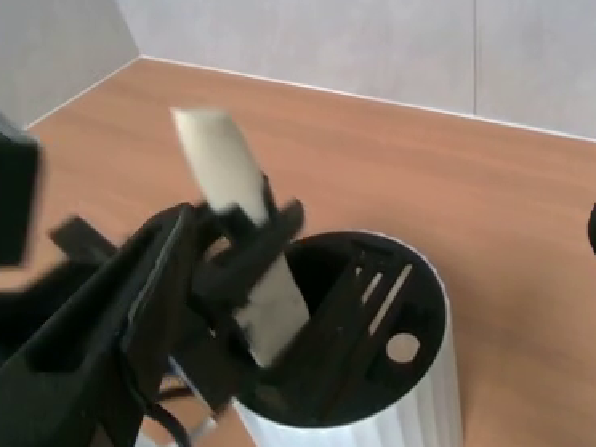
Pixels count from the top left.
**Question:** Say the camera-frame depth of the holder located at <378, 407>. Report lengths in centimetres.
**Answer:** Approximately 29.2 centimetres

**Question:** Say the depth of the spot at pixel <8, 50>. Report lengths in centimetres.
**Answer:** Approximately 103.7 centimetres

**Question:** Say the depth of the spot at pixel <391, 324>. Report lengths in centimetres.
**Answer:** Approximately 33.0 centimetres

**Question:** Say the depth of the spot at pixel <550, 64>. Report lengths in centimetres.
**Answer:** Approximately 66.8 centimetres

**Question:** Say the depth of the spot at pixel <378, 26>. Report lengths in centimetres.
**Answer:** Approximately 79.9 centimetres

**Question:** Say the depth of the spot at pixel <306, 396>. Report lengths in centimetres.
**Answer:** Approximately 30.9 centimetres

